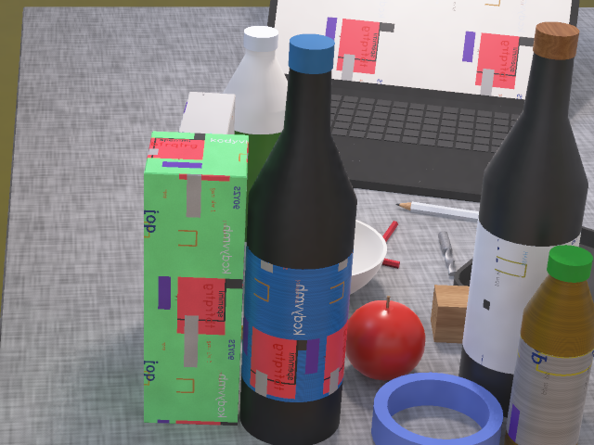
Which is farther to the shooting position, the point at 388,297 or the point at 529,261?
the point at 388,297

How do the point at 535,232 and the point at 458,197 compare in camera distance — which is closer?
the point at 535,232

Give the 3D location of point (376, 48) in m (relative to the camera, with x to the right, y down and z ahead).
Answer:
(0.092, -0.201, 1.616)

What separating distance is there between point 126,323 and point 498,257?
0.33 metres

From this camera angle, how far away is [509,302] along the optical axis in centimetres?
102.7

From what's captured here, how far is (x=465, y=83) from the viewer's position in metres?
1.60

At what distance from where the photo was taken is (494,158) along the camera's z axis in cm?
101.3

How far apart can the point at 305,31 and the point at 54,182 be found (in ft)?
1.28

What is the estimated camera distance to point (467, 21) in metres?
1.61

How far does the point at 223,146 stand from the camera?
98.9cm

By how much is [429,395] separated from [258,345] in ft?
0.52

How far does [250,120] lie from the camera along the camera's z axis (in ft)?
3.98

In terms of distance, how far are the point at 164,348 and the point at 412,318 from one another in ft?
0.66

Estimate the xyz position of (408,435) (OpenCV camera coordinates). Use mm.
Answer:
(80, 153, 1004)

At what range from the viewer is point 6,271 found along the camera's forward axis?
48.44 inches

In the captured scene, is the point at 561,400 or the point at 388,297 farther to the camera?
the point at 388,297

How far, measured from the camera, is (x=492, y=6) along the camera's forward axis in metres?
1.60

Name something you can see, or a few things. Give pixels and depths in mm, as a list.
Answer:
- bottle [523, 213]: 992 mm
